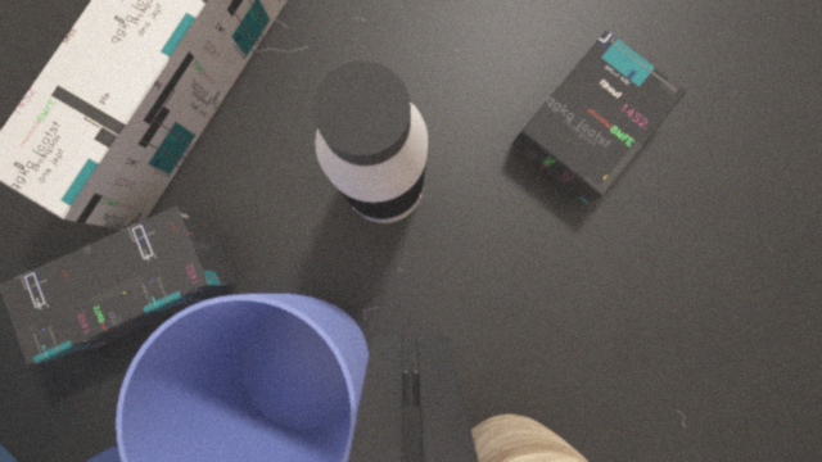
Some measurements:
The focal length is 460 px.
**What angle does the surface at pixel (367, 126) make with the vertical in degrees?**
90

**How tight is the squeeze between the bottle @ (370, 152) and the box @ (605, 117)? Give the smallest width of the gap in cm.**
5.2

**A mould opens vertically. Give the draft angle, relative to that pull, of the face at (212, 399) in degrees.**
4

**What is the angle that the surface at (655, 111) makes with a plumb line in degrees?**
90

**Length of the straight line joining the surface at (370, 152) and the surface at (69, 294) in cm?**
17.0

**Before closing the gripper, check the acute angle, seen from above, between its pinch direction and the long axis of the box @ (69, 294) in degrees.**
23

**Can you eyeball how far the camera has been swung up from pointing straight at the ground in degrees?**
6

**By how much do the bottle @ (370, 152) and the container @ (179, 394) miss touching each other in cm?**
4.4

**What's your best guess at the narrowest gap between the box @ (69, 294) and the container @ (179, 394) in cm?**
2.0

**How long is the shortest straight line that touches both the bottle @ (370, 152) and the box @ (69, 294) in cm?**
7.3

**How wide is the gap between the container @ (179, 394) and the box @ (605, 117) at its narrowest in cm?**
12.5

